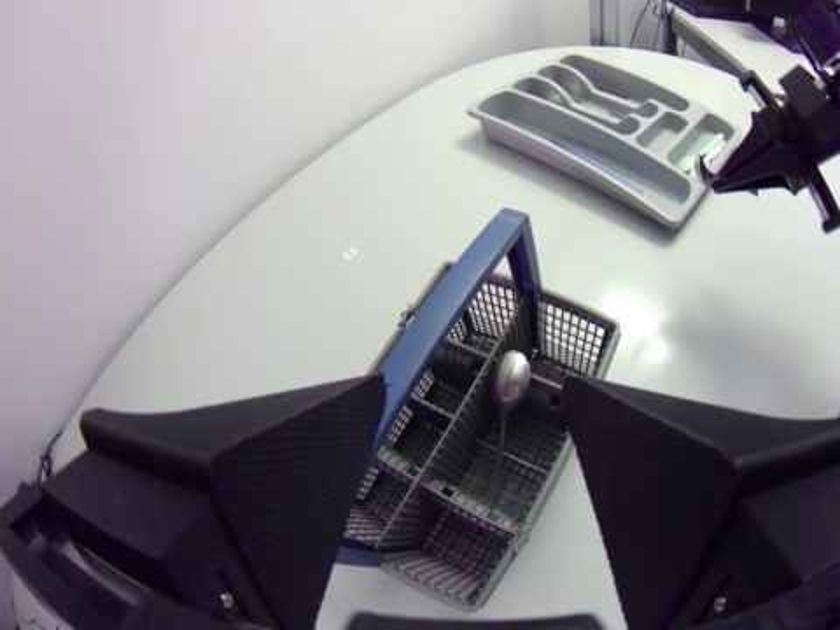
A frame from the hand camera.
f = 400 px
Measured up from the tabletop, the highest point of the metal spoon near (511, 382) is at 11.8cm.
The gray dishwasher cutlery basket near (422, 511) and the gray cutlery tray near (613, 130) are 51.2cm apart.
